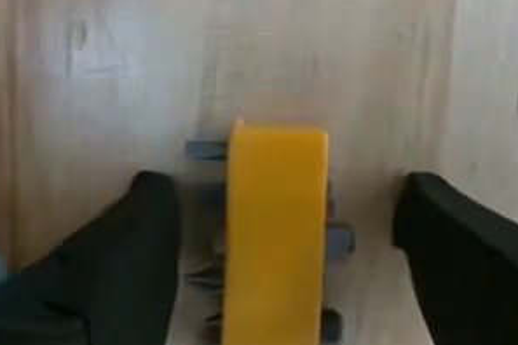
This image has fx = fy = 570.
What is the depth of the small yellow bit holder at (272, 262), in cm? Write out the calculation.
Real span: about 1.6 cm
Opposite edges: (226, 264), (324, 267)
Apparent span = sqrt((324 - 226)^2 + (267 - 264)^2) = 98 px
Distance = focal length * real span / apparent span = 570 * 1.6 / 98 = 9.3 cm
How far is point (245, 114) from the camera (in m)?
0.101
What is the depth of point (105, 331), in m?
0.064
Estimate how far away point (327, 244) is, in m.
0.096
